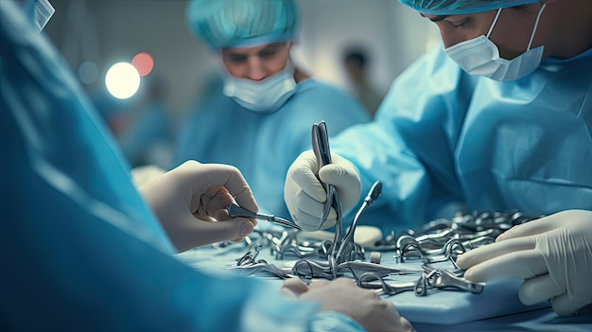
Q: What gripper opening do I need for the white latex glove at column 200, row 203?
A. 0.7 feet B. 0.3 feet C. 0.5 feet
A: B. 0.3 feet
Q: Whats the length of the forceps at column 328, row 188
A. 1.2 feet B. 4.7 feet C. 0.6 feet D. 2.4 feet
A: C. 0.6 feet
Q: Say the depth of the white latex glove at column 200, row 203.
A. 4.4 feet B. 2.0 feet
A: A. 4.4 feet
